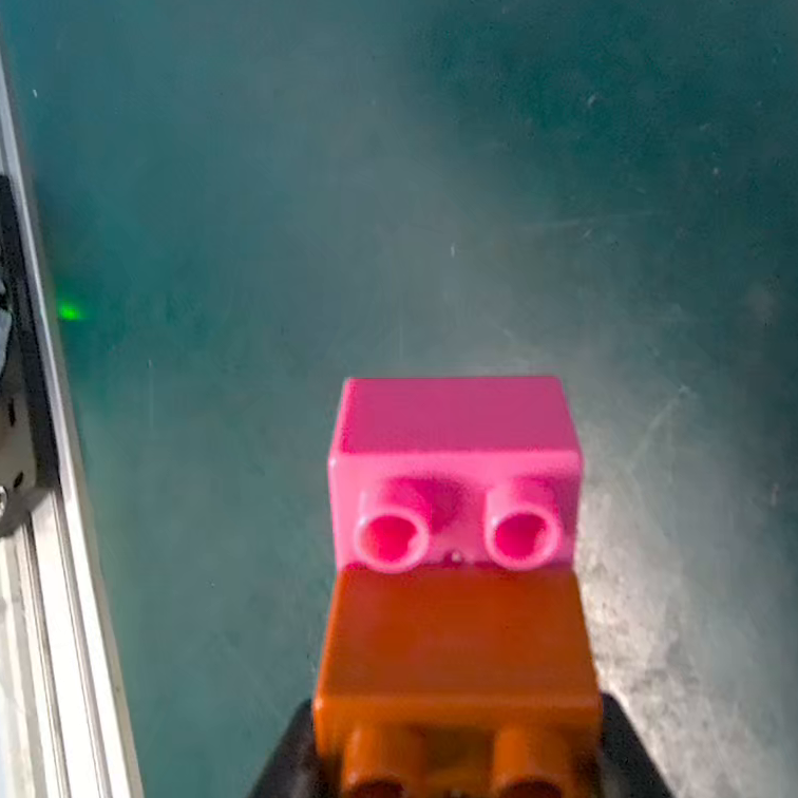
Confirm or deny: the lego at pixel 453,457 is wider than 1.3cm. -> yes
